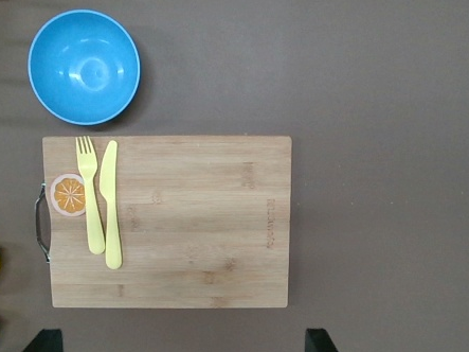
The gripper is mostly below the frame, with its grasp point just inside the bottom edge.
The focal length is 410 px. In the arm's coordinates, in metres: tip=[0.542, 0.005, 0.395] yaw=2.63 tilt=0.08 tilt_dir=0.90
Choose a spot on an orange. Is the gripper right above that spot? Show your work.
Orange: pixel (67, 189)
Spot straight below the gripper: (206, 181)
Error right in the picture ≈ -0.188 m
Error up in the picture ≈ -0.007 m
Picture right, in the arm's axes = (cos(yaw), sin(yaw)) = (cos(2.63), sin(2.63)) = (-0.872, 0.490)
Picture up, in the arm's axes = (-sin(yaw), cos(yaw)) = (-0.490, -0.872)
Move = error right × picture right + error up × picture up = -0.188 × (-0.872, 0.490) + (-0.007) × (-0.490, -0.872) = (0.167, -0.086) m
New position = tip + move = (0.542, 0.005) + (0.167, -0.086) = (0.709, -0.081) m
Distance to move = √(0.167² + (-0.086)²) = 0.188 m
Lined up (within 0.02 m)? 0.188 ≥ 0.02, so no
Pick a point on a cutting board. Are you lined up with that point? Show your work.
Cutting board: pixel (203, 199)
Spot straight below the gripper: (206, 181)
Error right in the picture ≈ -0.005 m
Error up in the picture ≈ -0.024 m
Picture right, in the arm's axes = (cos(yaw), sin(yaw)) = (cos(2.63), sin(2.63)) = (-0.872, 0.490)
Picture up, in the arm's axes = (-sin(yaw), cos(yaw)) = (-0.490, -0.872)
Move = error right × picture right + error up × picture up = -0.005 × (-0.872, 0.490) + (-0.024) × (-0.490, -0.872) = (0.016, 0.018) m
New position = tip + move = (0.542, 0.005) + (0.016, 0.018) = (0.558, 0.023) m
Distance to move = √(0.016² + 0.018²) = 0.024 m
Lined up (within 0.02 m)? 0.024 ≥ 0.02, so no
